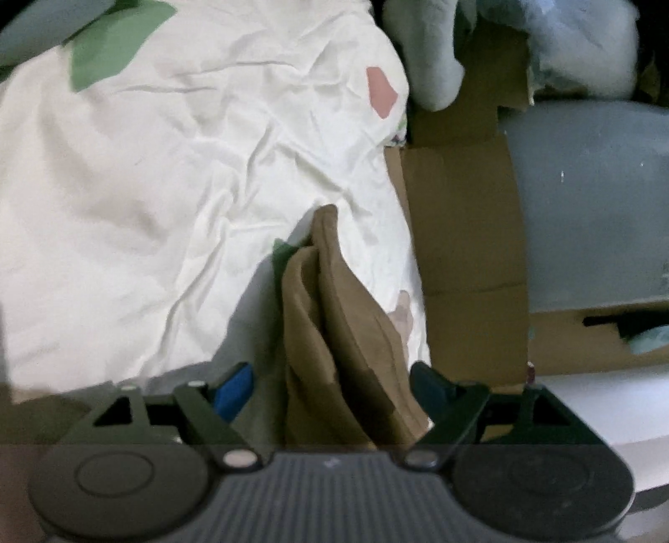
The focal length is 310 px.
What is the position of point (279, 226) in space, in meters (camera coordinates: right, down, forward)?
(-0.036, -0.045, 0.205)

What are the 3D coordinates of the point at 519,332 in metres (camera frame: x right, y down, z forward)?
(0.362, 0.076, 0.516)

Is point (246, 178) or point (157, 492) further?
point (246, 178)

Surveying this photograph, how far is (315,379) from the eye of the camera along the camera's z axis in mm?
147

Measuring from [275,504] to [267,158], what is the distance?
198 mm

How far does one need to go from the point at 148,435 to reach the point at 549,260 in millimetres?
614

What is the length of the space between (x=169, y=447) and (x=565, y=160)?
2.140 feet

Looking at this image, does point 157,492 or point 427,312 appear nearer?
point 157,492

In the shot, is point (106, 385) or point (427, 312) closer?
point (106, 385)

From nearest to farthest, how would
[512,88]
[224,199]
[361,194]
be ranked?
1. [224,199]
2. [361,194]
3. [512,88]

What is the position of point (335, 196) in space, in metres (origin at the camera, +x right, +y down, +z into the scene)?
(0.003, -0.084, 0.261)

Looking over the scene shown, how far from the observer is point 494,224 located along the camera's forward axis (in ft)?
1.617

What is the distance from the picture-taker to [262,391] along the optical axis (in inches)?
7.10

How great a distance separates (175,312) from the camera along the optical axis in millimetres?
139

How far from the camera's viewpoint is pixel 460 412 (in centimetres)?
7.6

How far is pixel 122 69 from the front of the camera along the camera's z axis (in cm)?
9.1

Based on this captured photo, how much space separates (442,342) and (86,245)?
0.605 meters

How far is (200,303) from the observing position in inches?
5.98

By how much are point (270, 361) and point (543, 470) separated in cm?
16.6

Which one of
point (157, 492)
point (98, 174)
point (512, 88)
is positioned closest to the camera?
point (157, 492)

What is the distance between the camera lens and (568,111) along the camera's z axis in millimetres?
361

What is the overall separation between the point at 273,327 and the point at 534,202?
517 millimetres

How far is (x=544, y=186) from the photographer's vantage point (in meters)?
0.446
